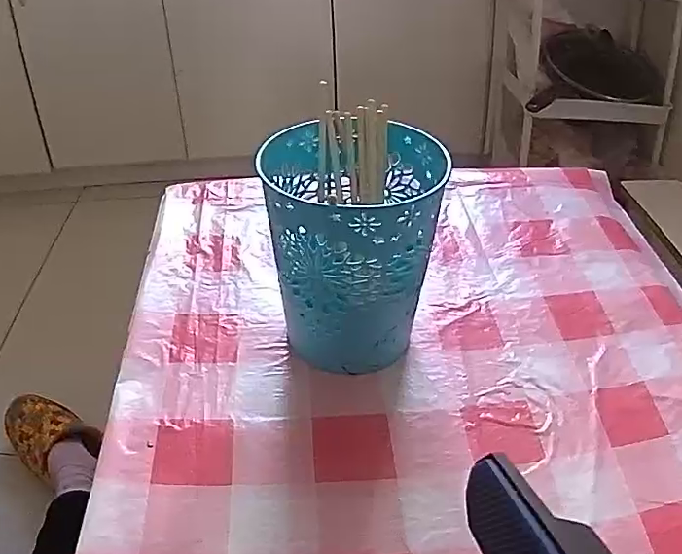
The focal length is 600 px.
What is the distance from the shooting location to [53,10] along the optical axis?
115.6 cm

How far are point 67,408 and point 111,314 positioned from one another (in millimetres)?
242

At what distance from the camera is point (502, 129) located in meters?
1.325

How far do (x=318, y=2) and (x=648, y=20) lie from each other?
0.765m

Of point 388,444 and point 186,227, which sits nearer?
point 388,444

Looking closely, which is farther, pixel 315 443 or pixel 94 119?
pixel 94 119

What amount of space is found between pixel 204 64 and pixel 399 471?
1.145 m

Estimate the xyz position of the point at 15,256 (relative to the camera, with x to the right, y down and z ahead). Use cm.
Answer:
(-76.0, -5.2, 125.7)

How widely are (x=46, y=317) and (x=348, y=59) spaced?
0.869 meters

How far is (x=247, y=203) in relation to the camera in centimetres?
63.2

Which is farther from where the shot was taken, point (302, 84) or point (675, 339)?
point (302, 84)

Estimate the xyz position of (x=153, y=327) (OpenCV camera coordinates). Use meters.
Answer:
(-0.156, 0.042, 0.481)

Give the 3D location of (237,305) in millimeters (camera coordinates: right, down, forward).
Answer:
(-89, 24, 512)

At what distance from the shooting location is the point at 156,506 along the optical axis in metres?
0.352

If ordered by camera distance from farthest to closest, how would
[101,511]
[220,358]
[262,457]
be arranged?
[220,358] > [262,457] > [101,511]

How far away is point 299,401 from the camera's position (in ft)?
1.421

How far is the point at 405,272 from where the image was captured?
402 millimetres

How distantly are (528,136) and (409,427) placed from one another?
0.910 metres

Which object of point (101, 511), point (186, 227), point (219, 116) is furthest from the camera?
point (219, 116)

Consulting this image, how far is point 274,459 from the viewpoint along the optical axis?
39.1 cm

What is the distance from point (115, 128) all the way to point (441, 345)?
1.170 meters

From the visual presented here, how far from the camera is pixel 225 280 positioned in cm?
53.4

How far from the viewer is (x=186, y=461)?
38.4 cm
